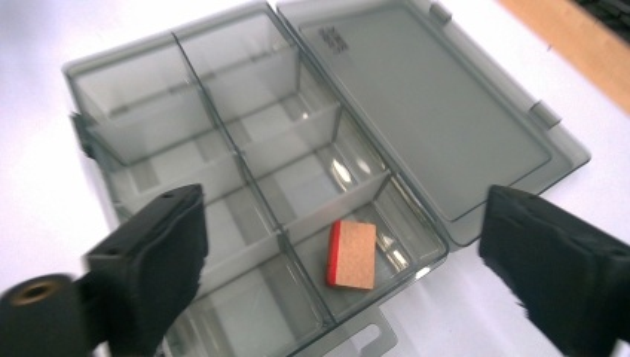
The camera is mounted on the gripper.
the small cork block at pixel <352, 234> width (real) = 1 inch
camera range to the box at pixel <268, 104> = 9 inches
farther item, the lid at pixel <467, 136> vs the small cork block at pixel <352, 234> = the lid
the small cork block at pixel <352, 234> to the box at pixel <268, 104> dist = 4 inches
